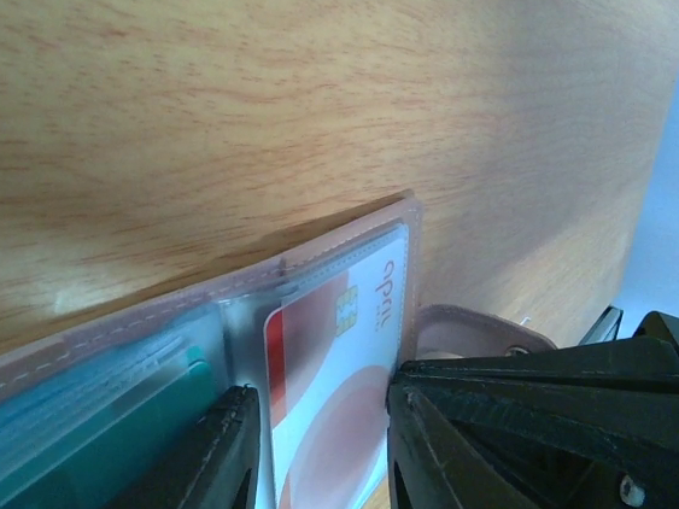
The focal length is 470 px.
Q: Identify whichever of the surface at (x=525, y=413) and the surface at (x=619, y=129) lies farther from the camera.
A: the surface at (x=619, y=129)
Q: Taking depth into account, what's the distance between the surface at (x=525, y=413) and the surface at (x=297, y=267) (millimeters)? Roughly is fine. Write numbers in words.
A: seventy-two millimetres
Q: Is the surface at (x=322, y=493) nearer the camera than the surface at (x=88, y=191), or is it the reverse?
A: the surface at (x=88, y=191)
